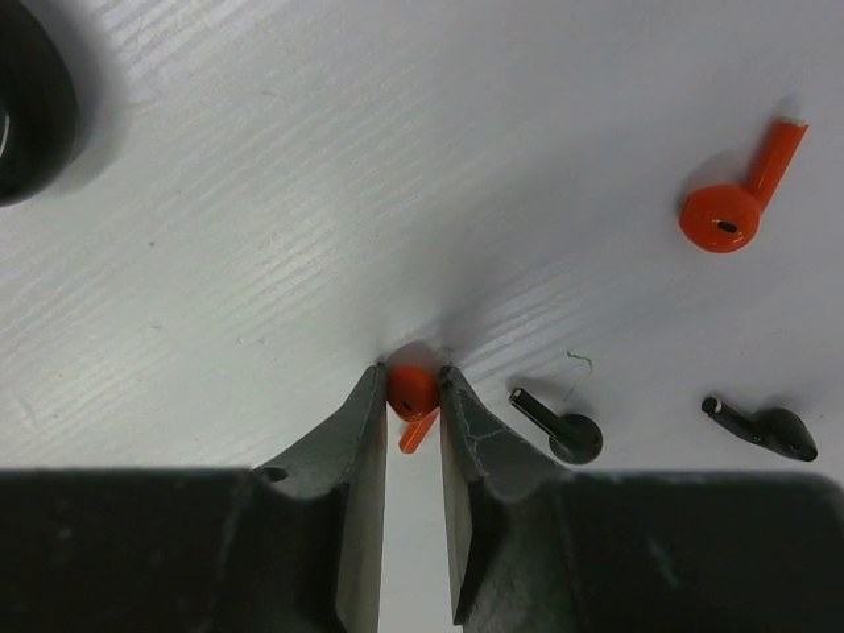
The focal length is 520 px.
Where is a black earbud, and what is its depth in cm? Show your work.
Location: (774, 429)
Endpoints: (754, 443), (767, 410)
Size in the image = sqrt((767 - 754)**2 + (443 - 410)**2) = 35 px
Physical size ~ 1.1 cm
Distance = focal length * physical size / size in the image = 520 * 1.1 / 35 = 16.3 cm
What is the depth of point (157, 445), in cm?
16.7
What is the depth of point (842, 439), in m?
0.16
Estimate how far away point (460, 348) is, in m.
0.15
